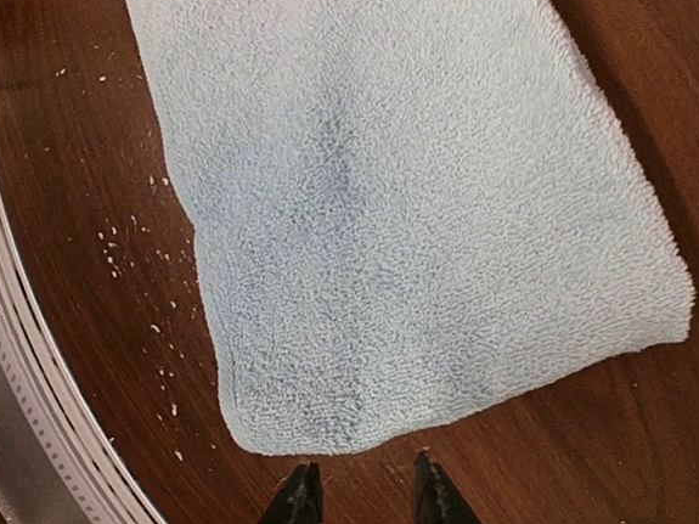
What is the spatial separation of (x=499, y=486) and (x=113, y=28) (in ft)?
0.988

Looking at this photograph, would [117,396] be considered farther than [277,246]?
Yes

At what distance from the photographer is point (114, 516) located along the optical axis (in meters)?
0.257

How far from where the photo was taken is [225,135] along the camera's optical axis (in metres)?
0.148

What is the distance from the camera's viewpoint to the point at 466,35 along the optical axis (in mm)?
115

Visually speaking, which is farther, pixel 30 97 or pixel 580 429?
pixel 30 97

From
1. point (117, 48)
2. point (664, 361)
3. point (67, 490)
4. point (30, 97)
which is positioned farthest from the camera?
point (67, 490)

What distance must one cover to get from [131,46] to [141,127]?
0.158 ft

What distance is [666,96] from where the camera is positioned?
10.5 centimetres

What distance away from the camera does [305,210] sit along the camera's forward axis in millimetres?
141

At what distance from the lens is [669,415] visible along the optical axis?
0.120 metres

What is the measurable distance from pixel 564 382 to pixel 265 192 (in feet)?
0.427

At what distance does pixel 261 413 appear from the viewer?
0.464ft

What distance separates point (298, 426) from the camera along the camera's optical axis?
0.454 ft

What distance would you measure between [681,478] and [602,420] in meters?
0.057

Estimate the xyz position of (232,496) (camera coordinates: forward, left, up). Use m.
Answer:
(0.201, 0.067, -0.132)

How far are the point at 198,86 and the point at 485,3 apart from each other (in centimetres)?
11.3

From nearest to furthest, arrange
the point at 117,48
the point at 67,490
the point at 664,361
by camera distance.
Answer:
1. the point at 664,361
2. the point at 117,48
3. the point at 67,490

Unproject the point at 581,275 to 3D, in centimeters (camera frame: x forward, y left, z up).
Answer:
(11.5, -7.2, -0.4)

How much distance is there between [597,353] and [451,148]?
79 mm

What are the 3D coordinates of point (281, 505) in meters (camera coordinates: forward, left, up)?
(0.072, 0.014, -0.048)

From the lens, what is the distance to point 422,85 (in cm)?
12.4
